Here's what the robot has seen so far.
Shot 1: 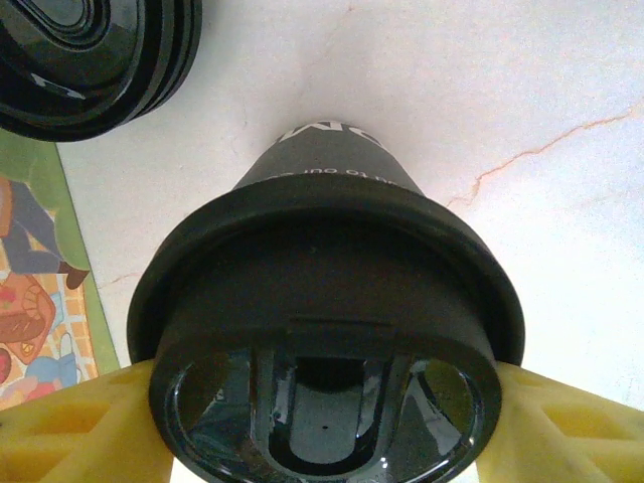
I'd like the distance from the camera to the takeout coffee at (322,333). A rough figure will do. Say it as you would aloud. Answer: Six centimetres.
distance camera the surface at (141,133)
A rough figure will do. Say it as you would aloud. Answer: Eighteen centimetres.
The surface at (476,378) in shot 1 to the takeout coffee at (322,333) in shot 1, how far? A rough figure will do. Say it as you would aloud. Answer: Three centimetres.
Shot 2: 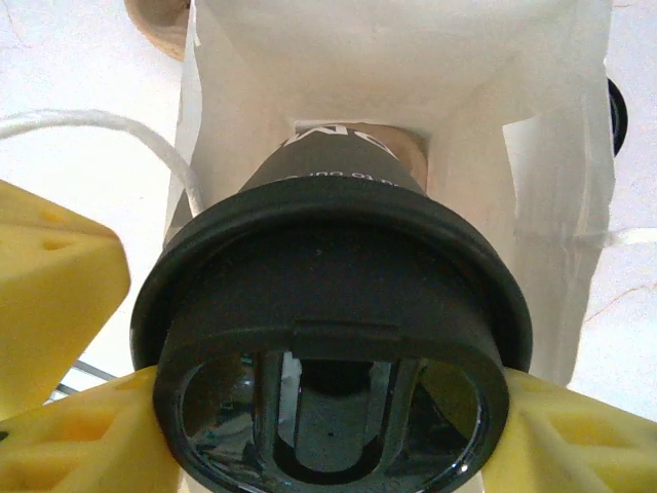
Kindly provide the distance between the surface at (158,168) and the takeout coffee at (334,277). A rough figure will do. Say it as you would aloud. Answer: Thirty-five centimetres.
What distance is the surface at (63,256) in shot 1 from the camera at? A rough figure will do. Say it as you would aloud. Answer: Nineteen centimetres.
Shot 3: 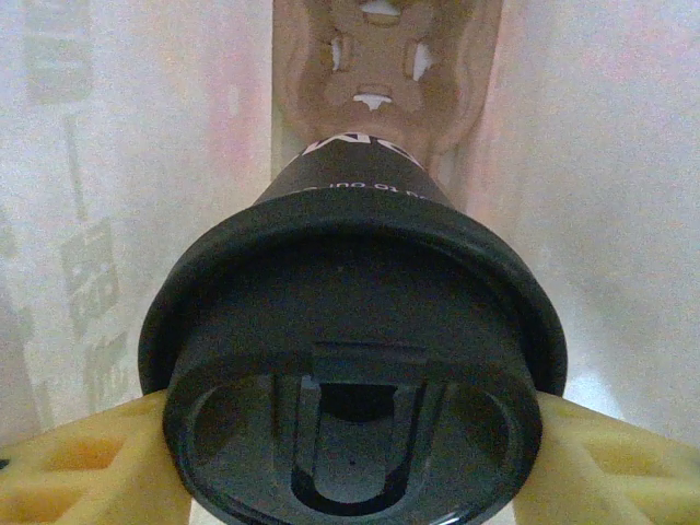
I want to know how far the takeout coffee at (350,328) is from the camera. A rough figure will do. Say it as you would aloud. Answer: Six centimetres.
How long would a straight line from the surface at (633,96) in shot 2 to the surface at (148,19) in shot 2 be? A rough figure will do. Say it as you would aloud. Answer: Forty centimetres.
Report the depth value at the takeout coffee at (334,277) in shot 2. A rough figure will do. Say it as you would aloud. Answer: Seven centimetres.
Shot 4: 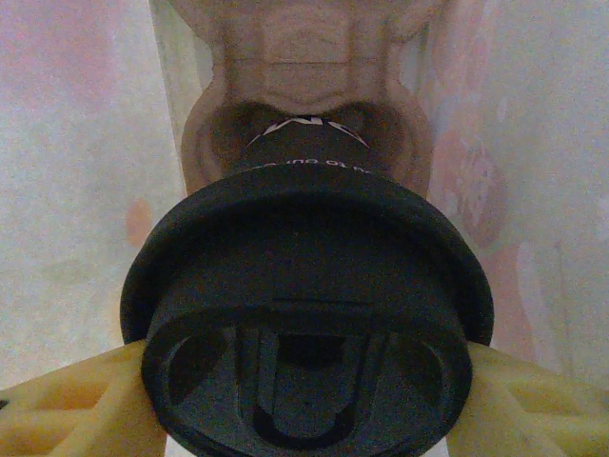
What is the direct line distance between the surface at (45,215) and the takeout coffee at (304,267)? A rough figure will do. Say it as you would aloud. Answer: Twenty-two centimetres.
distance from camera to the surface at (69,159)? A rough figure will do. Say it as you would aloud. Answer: Twenty centimetres.
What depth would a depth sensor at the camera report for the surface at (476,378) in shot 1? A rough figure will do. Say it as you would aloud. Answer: Seven centimetres.
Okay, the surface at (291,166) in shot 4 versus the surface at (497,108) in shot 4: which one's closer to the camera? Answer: The surface at (291,166) in shot 4.
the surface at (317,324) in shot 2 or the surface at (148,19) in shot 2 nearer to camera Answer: The surface at (317,324) in shot 2.
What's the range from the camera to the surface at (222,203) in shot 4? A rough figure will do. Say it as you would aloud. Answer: Seven centimetres.
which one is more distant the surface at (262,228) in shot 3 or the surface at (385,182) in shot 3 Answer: The surface at (385,182) in shot 3.
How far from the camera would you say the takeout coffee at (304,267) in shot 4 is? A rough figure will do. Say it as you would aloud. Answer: Seven centimetres.
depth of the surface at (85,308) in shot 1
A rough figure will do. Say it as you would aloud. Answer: Twenty-one centimetres.
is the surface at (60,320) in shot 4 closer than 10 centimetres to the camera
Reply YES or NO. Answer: NO.
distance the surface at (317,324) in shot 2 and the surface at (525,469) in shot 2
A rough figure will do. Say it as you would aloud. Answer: Five centimetres.
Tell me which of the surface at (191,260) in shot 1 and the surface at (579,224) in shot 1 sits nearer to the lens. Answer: The surface at (191,260) in shot 1.
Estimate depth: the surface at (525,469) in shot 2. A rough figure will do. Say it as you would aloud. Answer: Seven centimetres.
